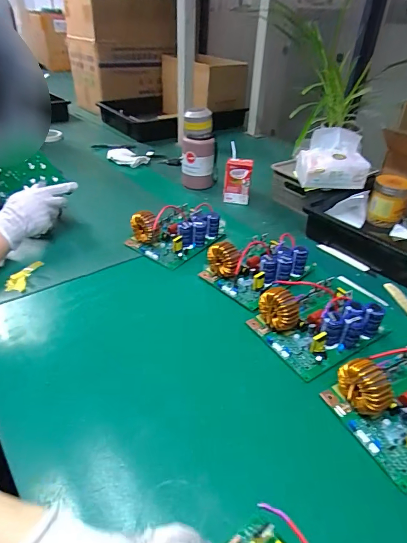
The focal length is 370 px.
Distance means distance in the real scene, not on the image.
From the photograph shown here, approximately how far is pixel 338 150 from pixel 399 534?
30.26 inches

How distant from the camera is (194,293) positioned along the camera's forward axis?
26.66 inches

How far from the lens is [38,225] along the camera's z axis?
2.401ft

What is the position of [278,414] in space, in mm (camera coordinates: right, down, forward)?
(104, 199, 507)

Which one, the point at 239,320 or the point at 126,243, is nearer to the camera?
the point at 239,320

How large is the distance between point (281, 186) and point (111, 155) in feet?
2.047

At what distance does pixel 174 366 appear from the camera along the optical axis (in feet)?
1.868

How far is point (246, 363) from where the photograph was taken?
558mm

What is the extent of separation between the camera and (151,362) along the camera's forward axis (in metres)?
0.576

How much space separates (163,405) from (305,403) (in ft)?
0.656

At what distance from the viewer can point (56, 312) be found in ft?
2.013

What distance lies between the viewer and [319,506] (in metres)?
0.430

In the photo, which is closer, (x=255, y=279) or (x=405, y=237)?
(x=255, y=279)

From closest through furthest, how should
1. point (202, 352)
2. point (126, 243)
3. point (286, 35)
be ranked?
point (202, 352)
point (126, 243)
point (286, 35)

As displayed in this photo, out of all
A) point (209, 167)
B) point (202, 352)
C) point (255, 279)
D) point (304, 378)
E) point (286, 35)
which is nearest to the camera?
point (304, 378)

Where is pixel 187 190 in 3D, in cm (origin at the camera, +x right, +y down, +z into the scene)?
(-4.7, -24.6, 111.3)

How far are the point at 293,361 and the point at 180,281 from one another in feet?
0.888

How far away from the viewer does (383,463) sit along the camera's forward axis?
0.423 meters

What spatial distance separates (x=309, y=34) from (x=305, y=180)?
45.5 centimetres

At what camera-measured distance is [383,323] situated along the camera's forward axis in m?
0.615

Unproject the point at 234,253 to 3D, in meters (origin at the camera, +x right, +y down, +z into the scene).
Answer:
(0.058, -0.034, 0.684)

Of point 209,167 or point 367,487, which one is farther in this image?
point 209,167

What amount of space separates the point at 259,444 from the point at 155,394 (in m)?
0.163
